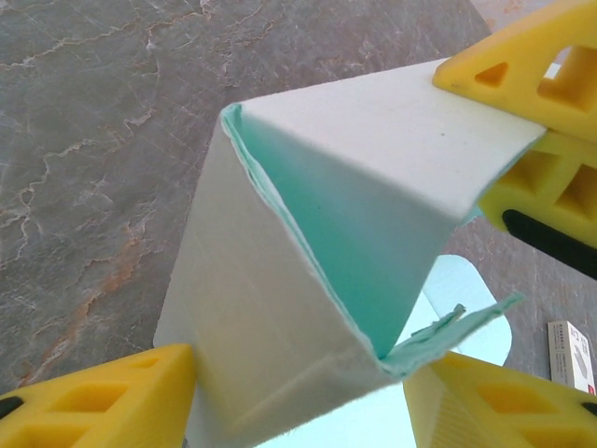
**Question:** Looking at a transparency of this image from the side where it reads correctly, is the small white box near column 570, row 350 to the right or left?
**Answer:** right

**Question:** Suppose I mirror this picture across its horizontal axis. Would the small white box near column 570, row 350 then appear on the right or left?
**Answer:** right

